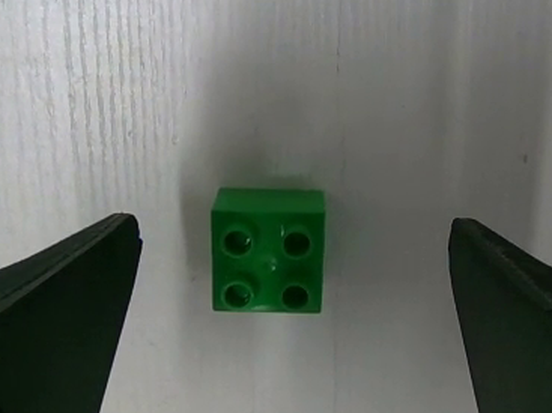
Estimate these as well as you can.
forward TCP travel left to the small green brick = 0.7 centimetres.
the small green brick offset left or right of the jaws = Left by 0.7 centimetres.
